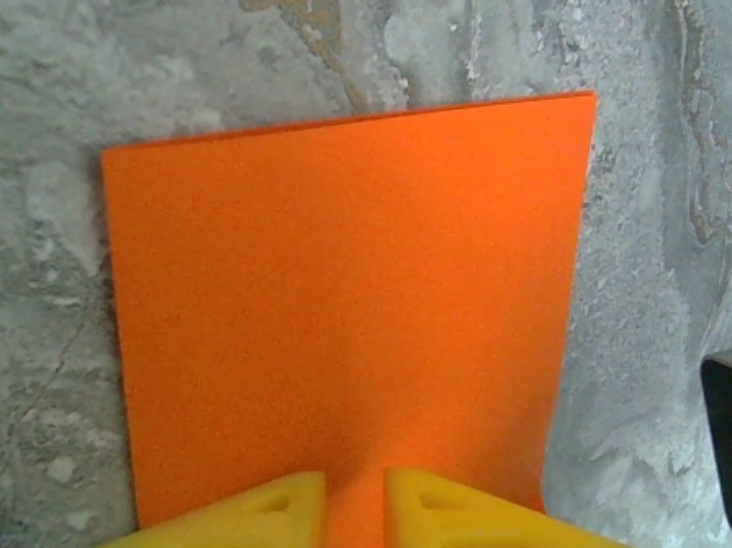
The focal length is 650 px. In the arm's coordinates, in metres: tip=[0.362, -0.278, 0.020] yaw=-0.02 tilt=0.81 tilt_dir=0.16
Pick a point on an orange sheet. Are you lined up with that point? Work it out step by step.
Orange sheet: at (343, 293)
Where the gripper would land if it went straight down: (333, 492)
Offset right in the picture: about 0.001 m
Offset up in the picture: about 0.032 m
Picture right, in the arm's axes = (cos(yaw), sin(yaw)) = (cos(-0.02), sin(-0.02)) = (1.000, -0.020)
Picture up, in the arm's axes = (-sin(yaw), cos(yaw)) = (0.020, 1.000)
Move = offset right * picture right + offset up * picture up = 0.001 * (1.000, -0.020) + 0.032 * (0.020, 1.000) = (0.002, 0.032) m
Target = tip + move = (0.362, -0.278) + (0.002, 0.032) = (0.364, -0.246) m
Distance to move = sqrt(0.002^2 + 0.032^2) = 0.032 m
Lined up (within 0.02 m)? 0.032 >= 0.02, so no
